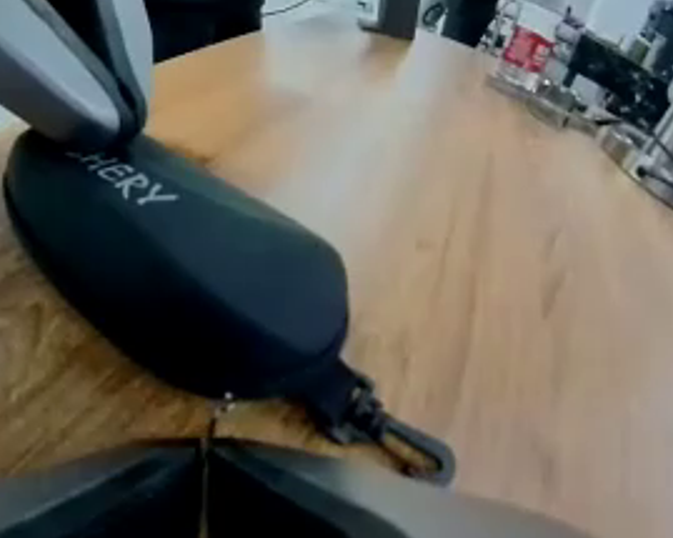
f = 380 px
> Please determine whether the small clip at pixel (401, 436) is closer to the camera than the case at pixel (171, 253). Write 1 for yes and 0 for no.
0
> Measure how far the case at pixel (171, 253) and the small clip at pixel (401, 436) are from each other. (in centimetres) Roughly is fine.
About 10 cm apart.
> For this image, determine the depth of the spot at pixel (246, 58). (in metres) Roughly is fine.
Roughly 0.36 m.
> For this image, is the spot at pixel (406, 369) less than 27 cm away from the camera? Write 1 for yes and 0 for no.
1
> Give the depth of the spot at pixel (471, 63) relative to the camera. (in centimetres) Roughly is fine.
It's about 59 cm away.
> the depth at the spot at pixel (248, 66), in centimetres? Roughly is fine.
Somewhere near 34 cm.
